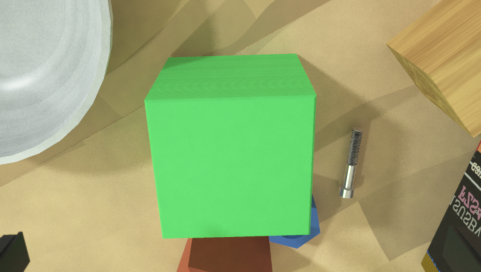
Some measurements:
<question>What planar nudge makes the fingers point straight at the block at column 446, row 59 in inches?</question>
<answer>Right 2.8 inches, up 1.3 inches.</answer>
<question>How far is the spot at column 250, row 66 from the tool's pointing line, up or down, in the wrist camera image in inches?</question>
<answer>Up 1.0 inches.</answer>
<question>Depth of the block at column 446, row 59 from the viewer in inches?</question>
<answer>5.8 inches.</answer>
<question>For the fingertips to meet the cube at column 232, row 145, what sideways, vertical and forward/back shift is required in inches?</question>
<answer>Left 0.0 inches, up 0.2 inches, forward 1.7 inches.</answer>
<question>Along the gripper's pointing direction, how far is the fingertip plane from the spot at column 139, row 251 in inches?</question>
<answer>4.0 inches.</answer>
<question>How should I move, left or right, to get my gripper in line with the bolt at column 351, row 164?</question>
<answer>Right.</answer>
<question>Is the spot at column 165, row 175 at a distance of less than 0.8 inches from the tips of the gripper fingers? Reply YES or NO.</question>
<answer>NO.</answer>
